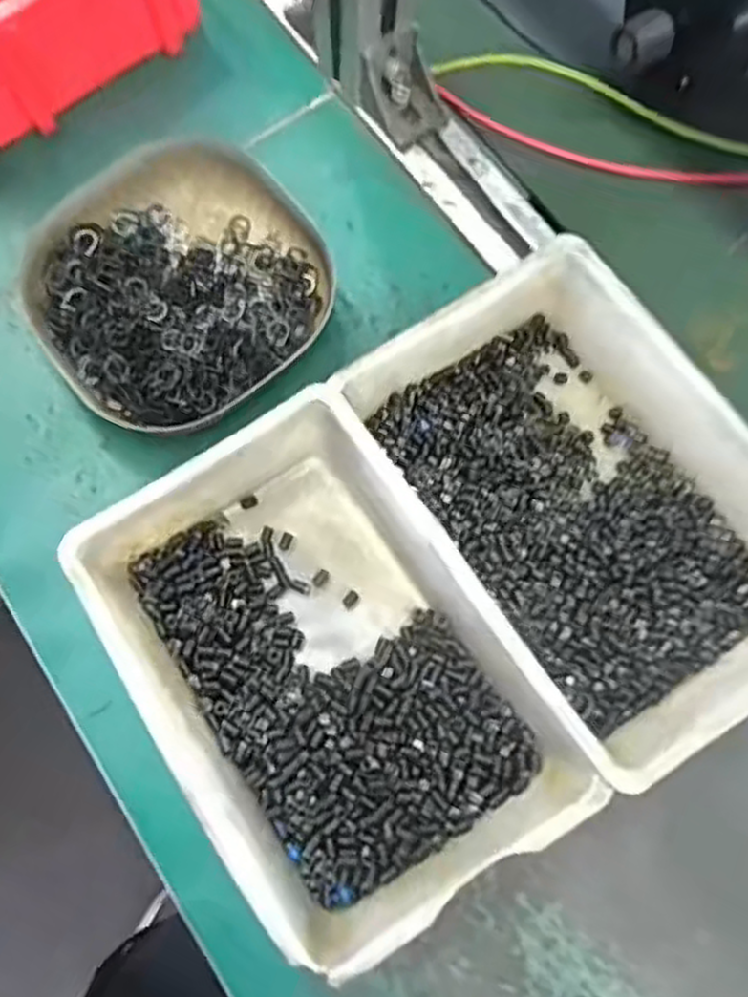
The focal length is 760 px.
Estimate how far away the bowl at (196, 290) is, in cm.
40.0
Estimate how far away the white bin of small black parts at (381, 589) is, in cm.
33.1
